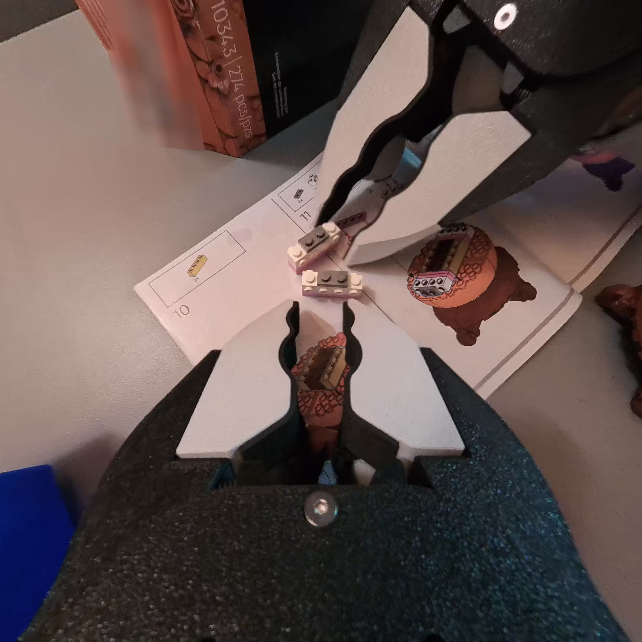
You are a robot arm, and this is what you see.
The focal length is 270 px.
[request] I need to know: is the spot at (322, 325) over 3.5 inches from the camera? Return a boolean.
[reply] True
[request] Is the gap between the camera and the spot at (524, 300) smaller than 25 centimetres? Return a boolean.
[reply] True
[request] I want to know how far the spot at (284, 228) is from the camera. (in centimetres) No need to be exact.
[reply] 17 centimetres.
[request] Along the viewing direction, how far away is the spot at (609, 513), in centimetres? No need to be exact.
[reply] 13 centimetres.
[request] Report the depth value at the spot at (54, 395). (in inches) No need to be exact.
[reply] 5 inches.
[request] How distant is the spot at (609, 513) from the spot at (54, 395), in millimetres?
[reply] 284 millimetres.
